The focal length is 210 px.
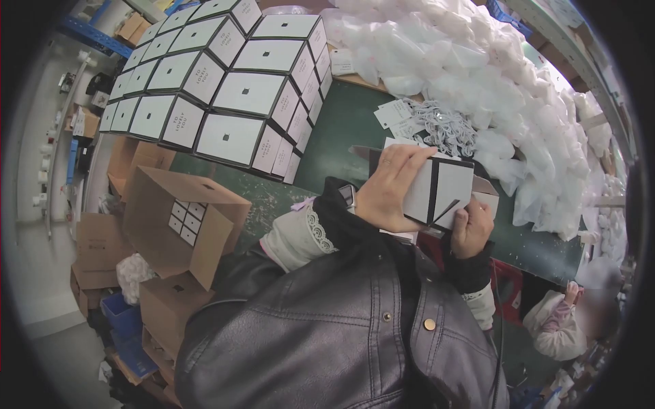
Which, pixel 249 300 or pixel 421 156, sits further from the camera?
pixel 421 156

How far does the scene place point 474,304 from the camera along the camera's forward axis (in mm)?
243

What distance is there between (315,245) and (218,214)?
728 mm

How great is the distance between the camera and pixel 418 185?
0.770 feet

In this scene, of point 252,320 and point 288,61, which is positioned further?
point 288,61

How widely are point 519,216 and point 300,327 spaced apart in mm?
757

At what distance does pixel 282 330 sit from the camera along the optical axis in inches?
5.98

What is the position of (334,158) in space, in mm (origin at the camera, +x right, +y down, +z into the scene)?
(31, -137, 577)

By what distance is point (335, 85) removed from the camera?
56.9 cm

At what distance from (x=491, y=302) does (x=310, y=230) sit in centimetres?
33.4

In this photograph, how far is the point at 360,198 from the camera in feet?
0.918

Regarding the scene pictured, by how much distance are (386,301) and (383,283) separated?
0.076 ft

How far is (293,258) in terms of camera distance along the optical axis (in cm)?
29.2

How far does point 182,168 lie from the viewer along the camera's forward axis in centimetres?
143.5

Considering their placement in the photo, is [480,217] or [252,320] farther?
[480,217]

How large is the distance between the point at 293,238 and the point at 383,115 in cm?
45.5

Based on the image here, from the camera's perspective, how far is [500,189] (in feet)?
1.721

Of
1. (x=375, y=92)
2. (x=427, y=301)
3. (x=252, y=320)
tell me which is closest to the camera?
(x=252, y=320)

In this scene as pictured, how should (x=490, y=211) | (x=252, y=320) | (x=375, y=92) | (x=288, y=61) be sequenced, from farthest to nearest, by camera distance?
(x=375, y=92) > (x=288, y=61) > (x=490, y=211) > (x=252, y=320)

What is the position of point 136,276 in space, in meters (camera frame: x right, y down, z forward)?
(-1.612, 0.598, 1.196)

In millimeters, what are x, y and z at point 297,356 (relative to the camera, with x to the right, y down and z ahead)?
(-21, 120, 137)

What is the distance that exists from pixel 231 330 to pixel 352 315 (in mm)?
109

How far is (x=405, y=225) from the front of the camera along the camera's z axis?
0.259m
